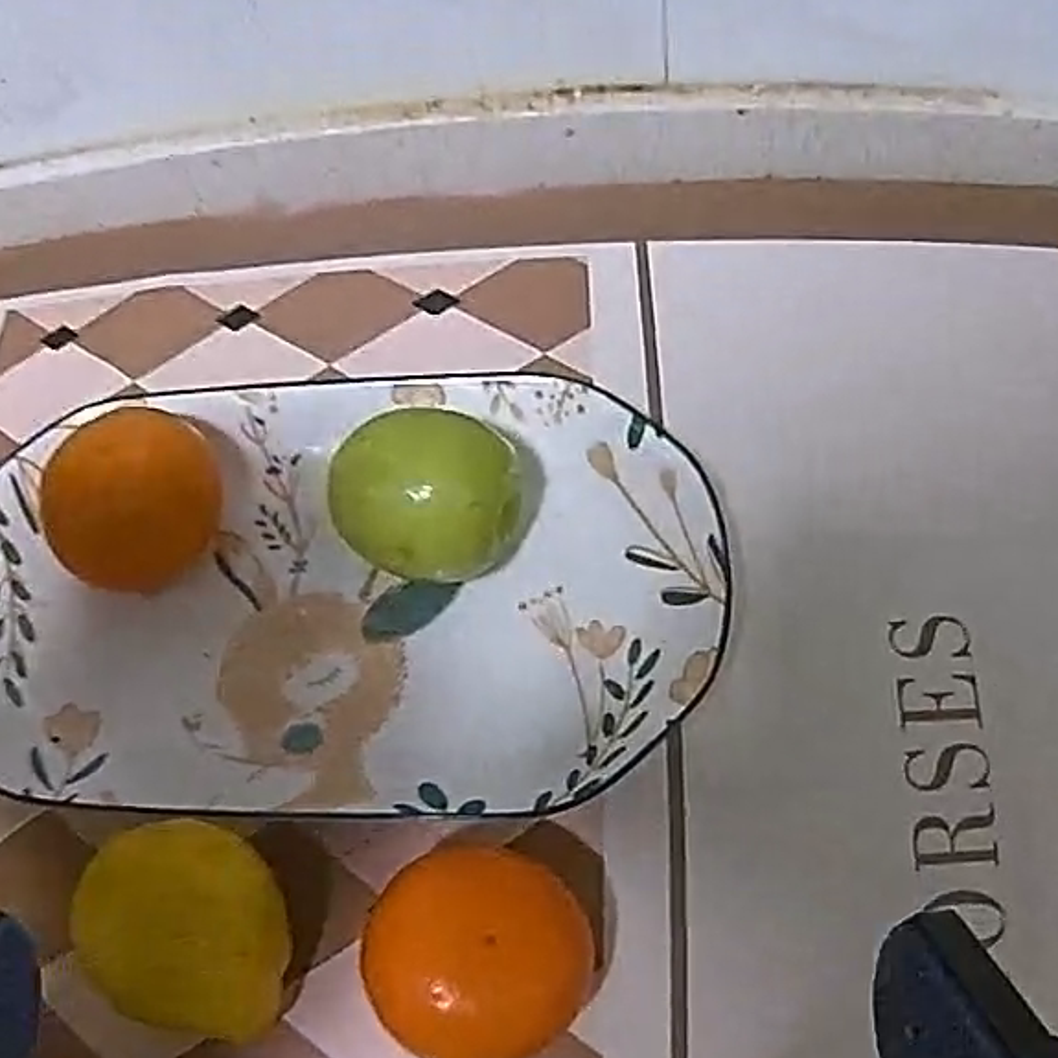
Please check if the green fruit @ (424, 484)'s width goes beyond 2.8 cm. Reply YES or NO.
YES

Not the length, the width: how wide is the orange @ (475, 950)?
Best guess: 6.0 cm.

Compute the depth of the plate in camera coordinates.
It's about 36.2 cm away.

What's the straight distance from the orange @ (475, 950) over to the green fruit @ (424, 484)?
That's roughly 13.5 cm.

